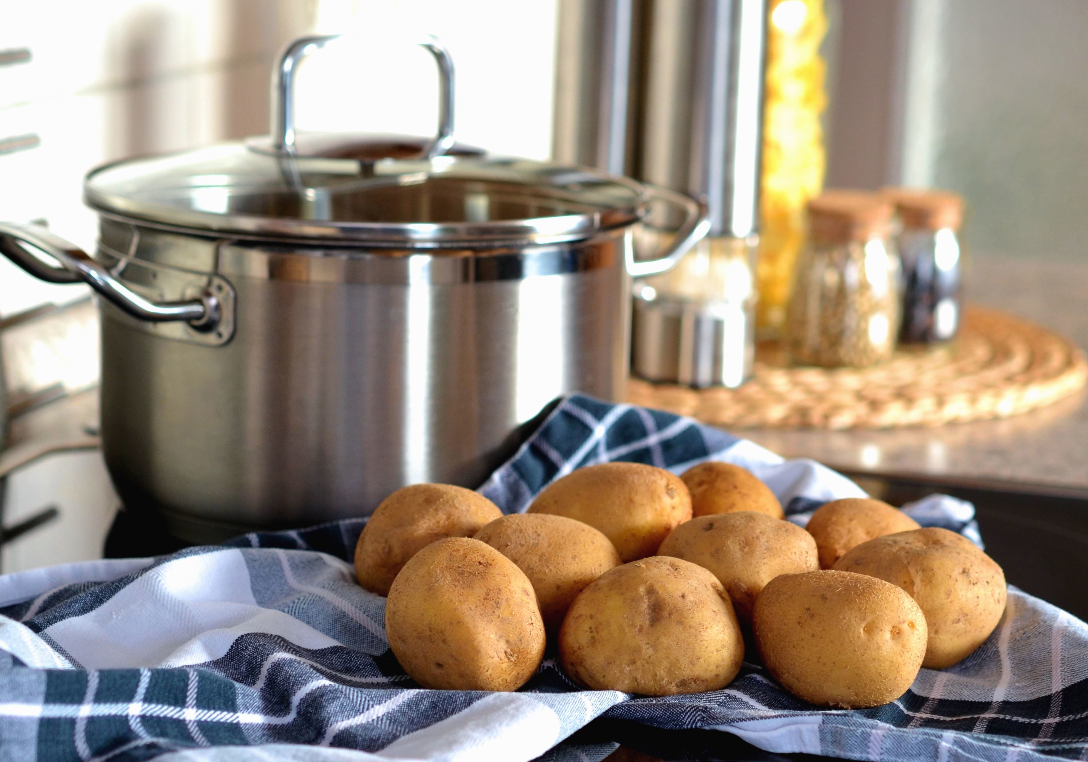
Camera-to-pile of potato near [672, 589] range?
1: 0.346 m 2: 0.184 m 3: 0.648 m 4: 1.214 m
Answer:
3: 0.648 m
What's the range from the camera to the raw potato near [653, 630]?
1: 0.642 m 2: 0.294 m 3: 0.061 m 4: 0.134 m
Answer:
1: 0.642 m
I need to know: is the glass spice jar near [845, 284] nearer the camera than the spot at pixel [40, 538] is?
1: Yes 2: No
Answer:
2: No
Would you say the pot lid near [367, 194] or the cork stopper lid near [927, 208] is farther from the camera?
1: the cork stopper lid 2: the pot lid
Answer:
1: the cork stopper lid
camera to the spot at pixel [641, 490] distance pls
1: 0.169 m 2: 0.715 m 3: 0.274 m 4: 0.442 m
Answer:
2: 0.715 m
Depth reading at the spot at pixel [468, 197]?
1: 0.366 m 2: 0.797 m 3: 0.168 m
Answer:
2: 0.797 m
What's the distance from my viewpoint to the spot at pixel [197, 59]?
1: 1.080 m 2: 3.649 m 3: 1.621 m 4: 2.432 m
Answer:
1: 1.080 m
